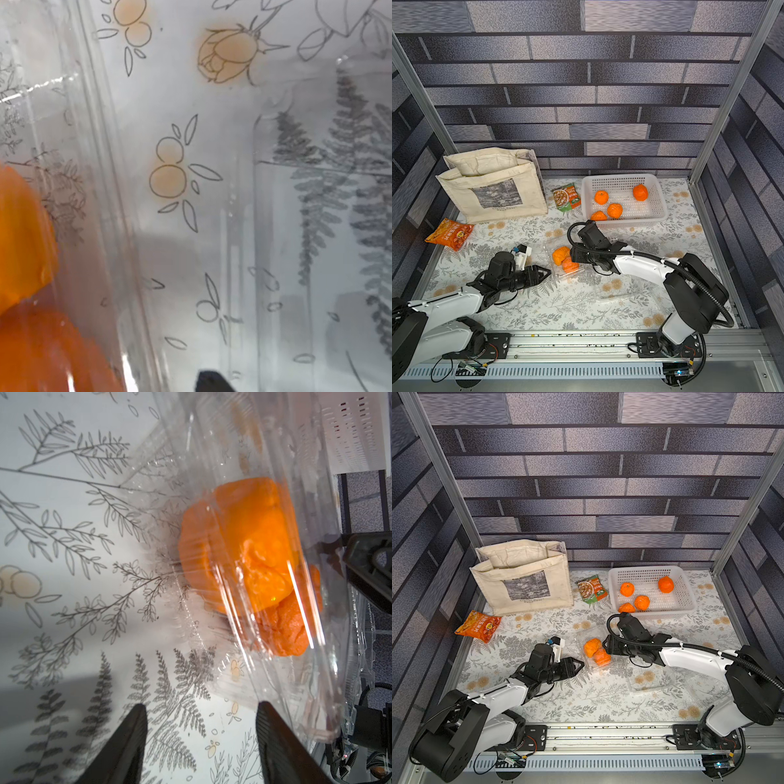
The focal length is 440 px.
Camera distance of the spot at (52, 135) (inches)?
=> 6.6 in
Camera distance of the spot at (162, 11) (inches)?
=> 6.3 in
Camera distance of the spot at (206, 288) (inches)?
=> 6.4 in
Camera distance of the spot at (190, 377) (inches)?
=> 6.4 in
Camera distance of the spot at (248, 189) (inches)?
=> 6.2 in
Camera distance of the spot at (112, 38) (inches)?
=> 6.4 in
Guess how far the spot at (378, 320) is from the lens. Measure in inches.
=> 6.1 in
